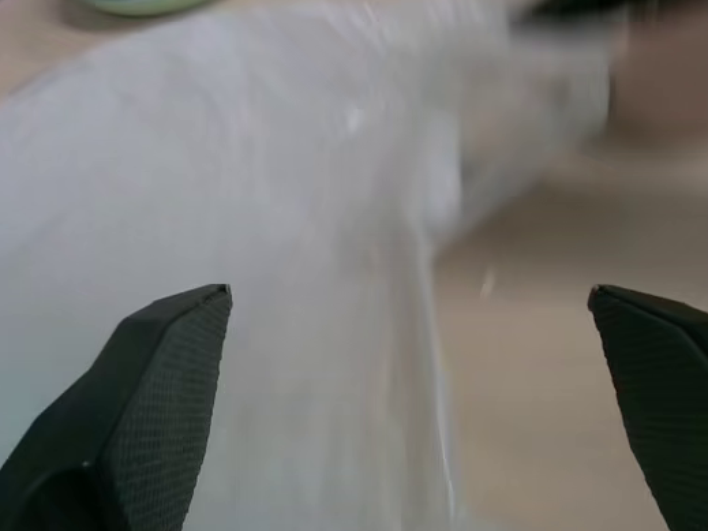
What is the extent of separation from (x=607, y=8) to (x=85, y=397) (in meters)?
0.170

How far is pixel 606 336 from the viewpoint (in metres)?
0.098

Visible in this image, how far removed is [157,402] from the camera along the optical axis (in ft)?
0.220

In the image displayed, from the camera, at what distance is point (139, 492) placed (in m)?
0.062

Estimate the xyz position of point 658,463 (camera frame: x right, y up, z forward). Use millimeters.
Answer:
(45, -30, 79)

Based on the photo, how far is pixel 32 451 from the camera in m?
0.058

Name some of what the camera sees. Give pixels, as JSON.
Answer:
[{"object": "bag", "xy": [263, 206]}]

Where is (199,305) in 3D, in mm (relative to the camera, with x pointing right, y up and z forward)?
(-25, -6, 87)

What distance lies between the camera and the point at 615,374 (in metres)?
0.094

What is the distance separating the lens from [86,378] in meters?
0.066

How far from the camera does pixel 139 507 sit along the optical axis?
6.2 centimetres

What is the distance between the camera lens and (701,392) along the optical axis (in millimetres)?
69
